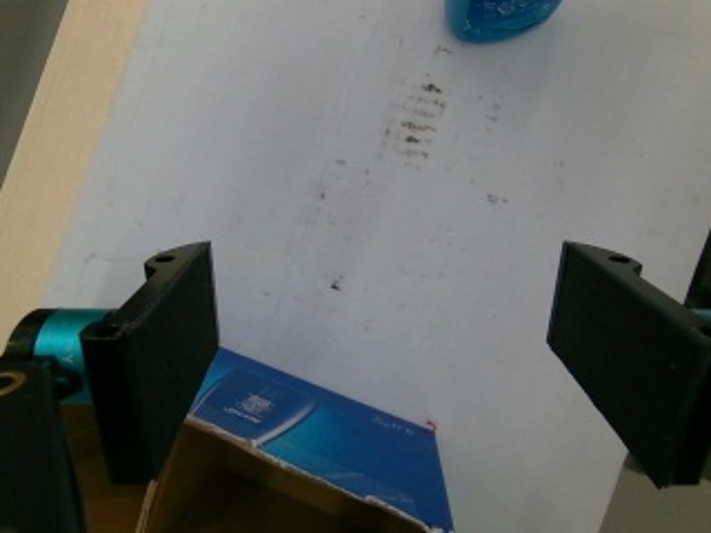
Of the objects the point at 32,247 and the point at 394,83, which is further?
the point at 32,247

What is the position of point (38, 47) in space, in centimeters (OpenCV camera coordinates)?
(-78.8, -54.5, 116.8)

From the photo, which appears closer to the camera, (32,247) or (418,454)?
(418,454)

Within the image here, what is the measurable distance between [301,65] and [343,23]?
0.163 feet

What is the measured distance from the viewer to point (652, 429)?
0.266ft

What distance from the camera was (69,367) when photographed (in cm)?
7.3

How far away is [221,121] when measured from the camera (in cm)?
41.1

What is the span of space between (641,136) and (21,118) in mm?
1342

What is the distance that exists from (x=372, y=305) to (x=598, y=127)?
0.228 m

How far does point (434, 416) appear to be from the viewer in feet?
1.271

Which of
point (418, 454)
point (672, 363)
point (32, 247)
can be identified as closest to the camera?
point (672, 363)

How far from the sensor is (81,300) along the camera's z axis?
0.420 meters

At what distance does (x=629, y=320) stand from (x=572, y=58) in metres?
0.369

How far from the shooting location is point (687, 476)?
3.04 inches

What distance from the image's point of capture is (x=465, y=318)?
0.388m

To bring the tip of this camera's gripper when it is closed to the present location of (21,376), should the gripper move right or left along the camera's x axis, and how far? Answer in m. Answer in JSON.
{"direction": "left", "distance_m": 0.052}

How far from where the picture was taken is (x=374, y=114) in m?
0.399

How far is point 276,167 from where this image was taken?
0.405 meters

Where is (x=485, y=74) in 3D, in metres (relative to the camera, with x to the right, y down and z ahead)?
(0.105, -0.156, 0.393)

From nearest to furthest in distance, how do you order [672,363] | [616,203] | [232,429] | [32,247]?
[672,363]
[232,429]
[616,203]
[32,247]

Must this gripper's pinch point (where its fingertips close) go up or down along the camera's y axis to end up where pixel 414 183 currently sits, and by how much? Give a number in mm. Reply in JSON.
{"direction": "up", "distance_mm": 75}

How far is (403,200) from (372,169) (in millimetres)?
36

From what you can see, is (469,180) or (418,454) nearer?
(418,454)

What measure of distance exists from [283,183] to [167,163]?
10.5 centimetres

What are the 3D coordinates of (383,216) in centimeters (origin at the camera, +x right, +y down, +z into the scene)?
(2.2, -4.1, 39.6)

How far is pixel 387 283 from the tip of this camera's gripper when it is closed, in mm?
281

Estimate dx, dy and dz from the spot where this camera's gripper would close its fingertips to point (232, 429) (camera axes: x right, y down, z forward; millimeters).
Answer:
(-70, 77, 133)
